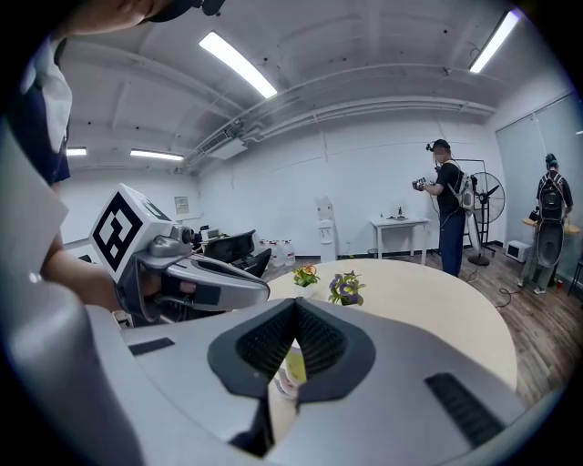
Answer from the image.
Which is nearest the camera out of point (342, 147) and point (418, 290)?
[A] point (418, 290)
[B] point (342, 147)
[A] point (418, 290)

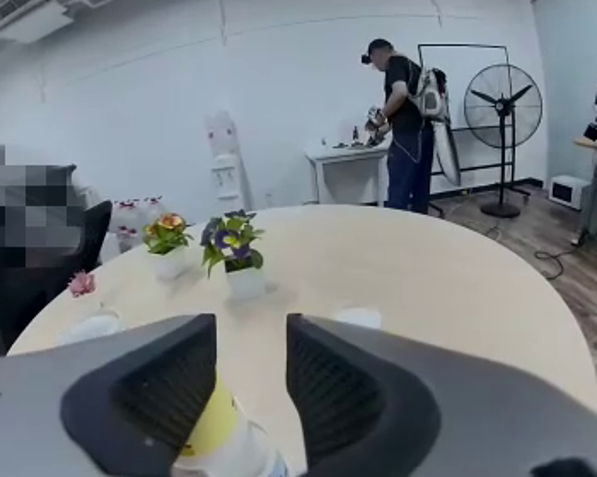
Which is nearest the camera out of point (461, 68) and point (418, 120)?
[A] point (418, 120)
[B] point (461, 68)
[A] point (418, 120)

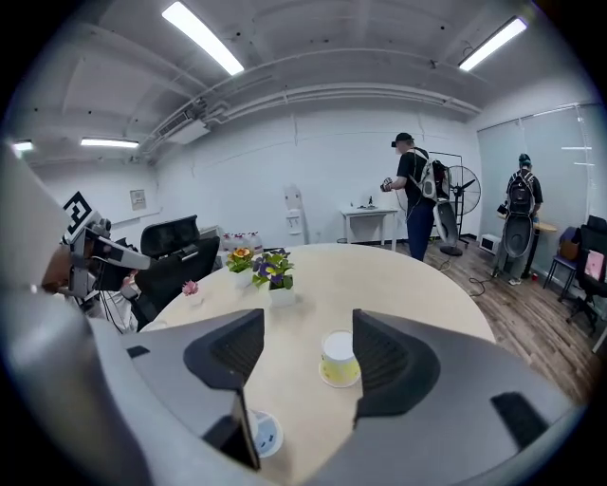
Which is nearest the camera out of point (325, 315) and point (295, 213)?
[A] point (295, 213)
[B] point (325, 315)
[B] point (325, 315)

